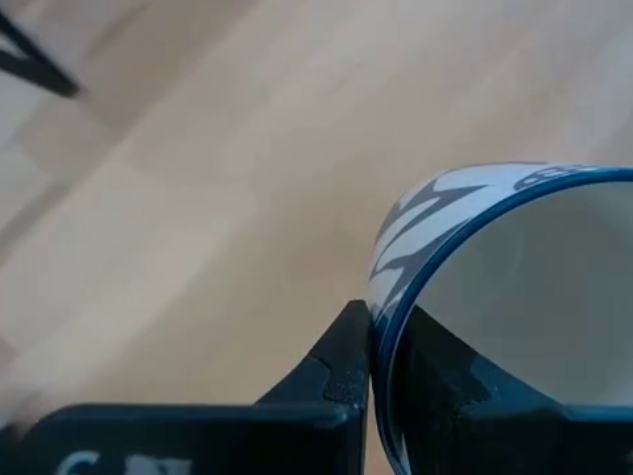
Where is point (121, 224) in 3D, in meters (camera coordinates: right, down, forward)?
(-0.129, -0.008, 0.289)

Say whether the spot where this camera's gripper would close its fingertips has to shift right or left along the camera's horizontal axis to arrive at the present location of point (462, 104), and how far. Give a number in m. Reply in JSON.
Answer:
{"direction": "right", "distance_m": 0.087}

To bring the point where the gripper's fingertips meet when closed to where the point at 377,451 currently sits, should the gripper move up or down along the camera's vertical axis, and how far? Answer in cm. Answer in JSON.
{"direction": "down", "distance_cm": 14.1}

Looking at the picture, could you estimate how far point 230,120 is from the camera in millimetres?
287

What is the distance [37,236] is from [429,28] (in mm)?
296

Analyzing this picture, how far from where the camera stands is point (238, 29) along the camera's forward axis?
28.2 cm

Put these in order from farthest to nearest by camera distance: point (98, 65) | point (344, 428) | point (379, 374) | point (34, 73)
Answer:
point (98, 65)
point (34, 73)
point (379, 374)
point (344, 428)

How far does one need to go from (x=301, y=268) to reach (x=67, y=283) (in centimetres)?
15.6

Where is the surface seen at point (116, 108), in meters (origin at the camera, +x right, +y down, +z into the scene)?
(-0.129, -0.083, 0.282)

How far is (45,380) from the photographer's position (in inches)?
11.66

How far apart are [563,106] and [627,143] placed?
0.06m

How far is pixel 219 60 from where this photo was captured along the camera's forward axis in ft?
0.93

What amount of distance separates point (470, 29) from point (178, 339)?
0.966ft

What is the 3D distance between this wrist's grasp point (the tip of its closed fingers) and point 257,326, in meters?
0.20

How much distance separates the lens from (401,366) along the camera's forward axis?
0.280 feet

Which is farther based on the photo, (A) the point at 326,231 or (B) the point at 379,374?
(A) the point at 326,231

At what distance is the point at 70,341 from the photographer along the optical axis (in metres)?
0.29

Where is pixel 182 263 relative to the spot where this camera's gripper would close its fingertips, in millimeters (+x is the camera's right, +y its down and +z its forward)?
(-106, -3, 185)

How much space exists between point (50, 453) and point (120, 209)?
27.6 centimetres

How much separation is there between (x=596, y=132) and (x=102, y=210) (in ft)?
1.16

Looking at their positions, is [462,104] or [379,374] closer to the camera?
[379,374]

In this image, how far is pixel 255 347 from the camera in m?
0.30

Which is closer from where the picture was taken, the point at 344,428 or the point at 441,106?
the point at 344,428

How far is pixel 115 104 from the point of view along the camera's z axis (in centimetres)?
28.2

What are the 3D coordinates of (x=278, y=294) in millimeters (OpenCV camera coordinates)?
(-26, 40, 300)

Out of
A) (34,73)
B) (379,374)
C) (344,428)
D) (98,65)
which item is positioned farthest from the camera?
(98,65)

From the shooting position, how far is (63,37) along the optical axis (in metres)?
0.28
